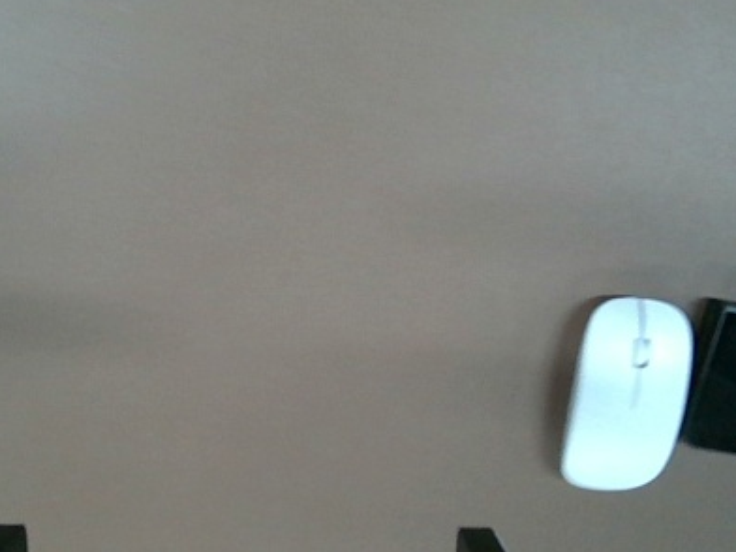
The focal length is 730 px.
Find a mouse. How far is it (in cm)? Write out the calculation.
Pixel: (639, 340)
Opposite edges: (612, 489), (646, 299)
Size in pixels = √((646 − 612)² + (489 − 299)²) = 193 px
Real size ≈ 10.9 cm
Distance from the camera = focal length × real size ÷ size in pixels = 730 × 10.9 ÷ 193 = 41.2 cm
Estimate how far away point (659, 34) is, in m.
0.36
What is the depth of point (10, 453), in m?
0.42
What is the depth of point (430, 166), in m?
0.38
